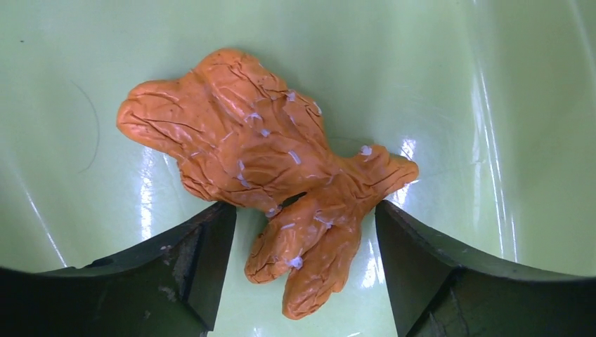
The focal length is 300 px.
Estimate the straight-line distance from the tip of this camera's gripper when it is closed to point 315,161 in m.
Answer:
0.035

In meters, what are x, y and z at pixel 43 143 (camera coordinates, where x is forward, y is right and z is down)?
(0.139, -0.121, -0.012)

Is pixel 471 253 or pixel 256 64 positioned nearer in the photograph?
pixel 471 253

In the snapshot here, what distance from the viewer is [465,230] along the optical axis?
157mm

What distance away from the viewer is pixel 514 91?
130 mm

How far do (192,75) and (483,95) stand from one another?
0.419 feet

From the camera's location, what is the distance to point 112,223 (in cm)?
15.0

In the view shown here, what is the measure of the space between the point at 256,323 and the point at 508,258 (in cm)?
13.9

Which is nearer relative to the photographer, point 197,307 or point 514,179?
point 197,307

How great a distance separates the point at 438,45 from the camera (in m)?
0.135

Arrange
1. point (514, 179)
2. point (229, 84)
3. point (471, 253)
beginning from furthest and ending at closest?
1. point (514, 179)
2. point (229, 84)
3. point (471, 253)

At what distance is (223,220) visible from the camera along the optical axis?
129 millimetres

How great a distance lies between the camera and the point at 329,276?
0.434 feet

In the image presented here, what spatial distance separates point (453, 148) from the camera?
0.147 meters

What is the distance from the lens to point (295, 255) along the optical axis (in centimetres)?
12.6

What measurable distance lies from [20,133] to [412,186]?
18.6 cm

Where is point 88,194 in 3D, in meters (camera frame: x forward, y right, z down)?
(0.146, -0.105, 0.013)

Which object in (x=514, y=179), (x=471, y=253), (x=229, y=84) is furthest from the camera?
(x=514, y=179)

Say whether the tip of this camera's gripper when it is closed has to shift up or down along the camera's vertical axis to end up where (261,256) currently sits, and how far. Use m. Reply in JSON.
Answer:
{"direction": "down", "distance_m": 0.019}

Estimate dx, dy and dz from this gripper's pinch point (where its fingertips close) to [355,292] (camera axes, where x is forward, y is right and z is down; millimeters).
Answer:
(15, 28, 48)

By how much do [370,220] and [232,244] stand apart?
0.235 ft

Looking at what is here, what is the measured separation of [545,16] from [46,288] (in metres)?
0.160

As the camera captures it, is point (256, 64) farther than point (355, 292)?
No

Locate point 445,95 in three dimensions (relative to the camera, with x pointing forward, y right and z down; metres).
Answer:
(0.140, 0.066, -0.034)

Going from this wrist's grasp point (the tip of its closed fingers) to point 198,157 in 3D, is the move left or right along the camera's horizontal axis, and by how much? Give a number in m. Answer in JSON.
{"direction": "left", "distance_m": 0.043}

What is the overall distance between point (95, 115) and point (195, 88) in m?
0.056

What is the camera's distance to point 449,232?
157 millimetres
